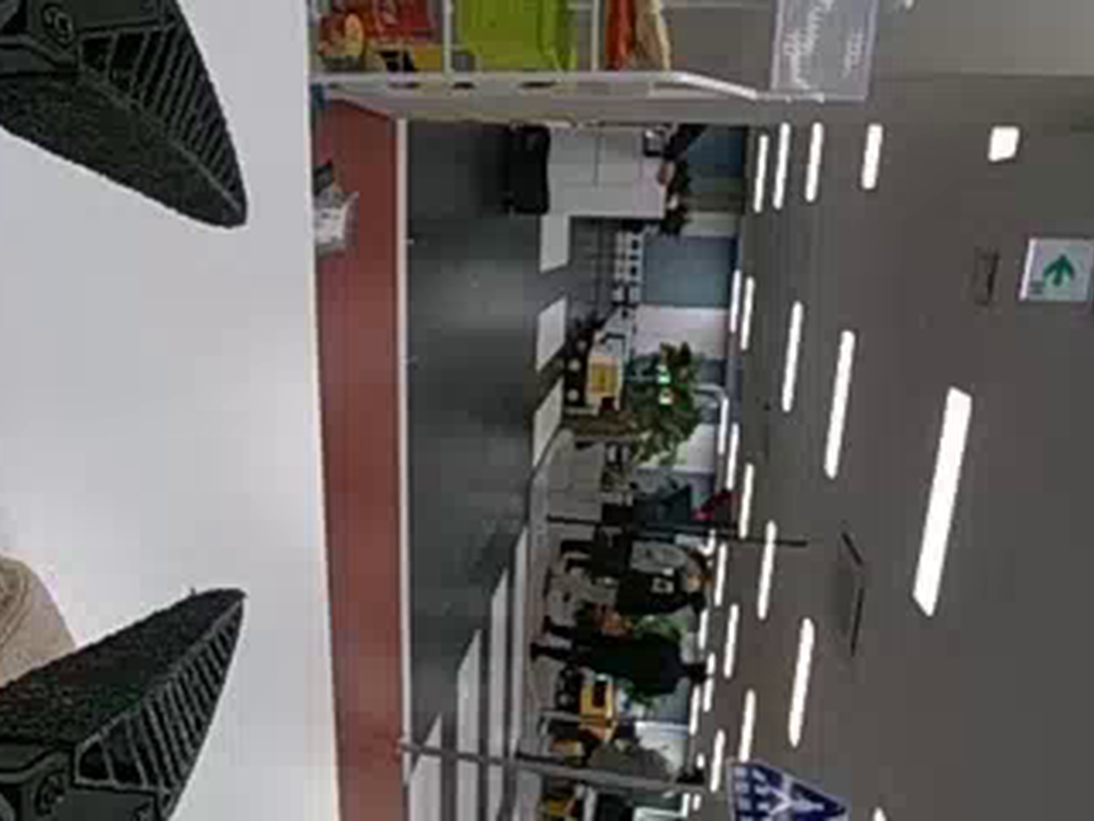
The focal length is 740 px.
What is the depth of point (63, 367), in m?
0.33
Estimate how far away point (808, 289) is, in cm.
676.6
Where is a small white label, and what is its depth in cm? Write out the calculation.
Location: (1058, 282)
Edges: (1056, 298), (1061, 240)
Span in the image = √((1061 - 1056)² + (298 - 240)²) = 58 px
Real span ≈ 21.1 cm
Distance = focal length · real span / span in the image = 740 · 21.1 / 58 = 269.2 cm
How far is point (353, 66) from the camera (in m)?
1.51
